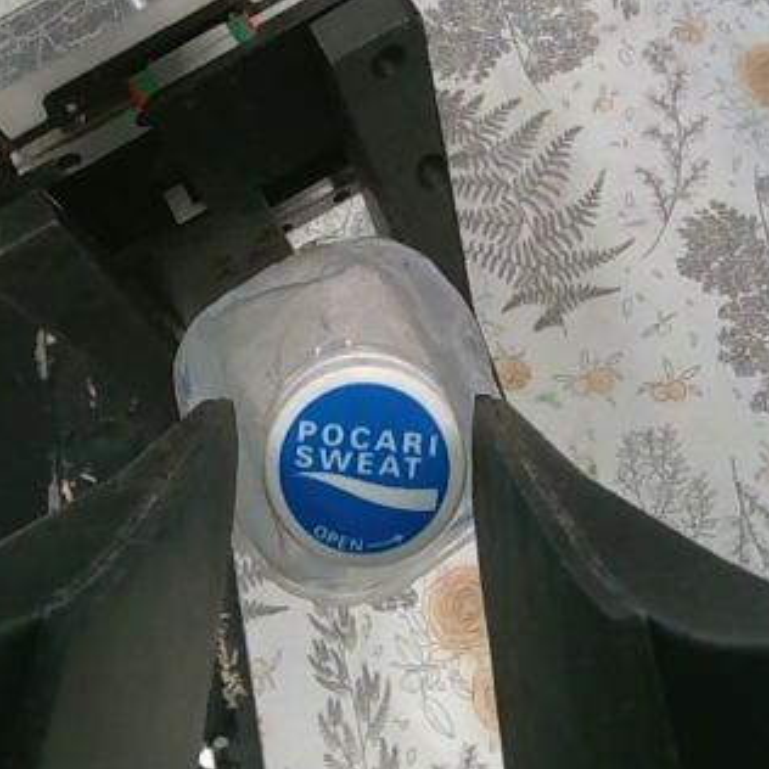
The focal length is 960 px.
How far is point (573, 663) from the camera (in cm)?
7.3
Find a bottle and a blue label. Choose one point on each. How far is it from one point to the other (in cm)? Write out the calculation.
Bottle: pixel (349, 356), depth ≈ 14.1 cm
Blue label: pixel (366, 468), depth ≈ 13.6 cm
Difference in the image plane ≈ 1.6 cm
Depth difference = 14.1 - 13.6 = 0.5 cm
Distance = sqrt(difference in the image plane^2 + depth difference^2) = sqrt(1.6^2 + 0.5^2) = 1.7 cm
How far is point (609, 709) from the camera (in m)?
0.061
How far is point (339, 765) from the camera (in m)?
0.434
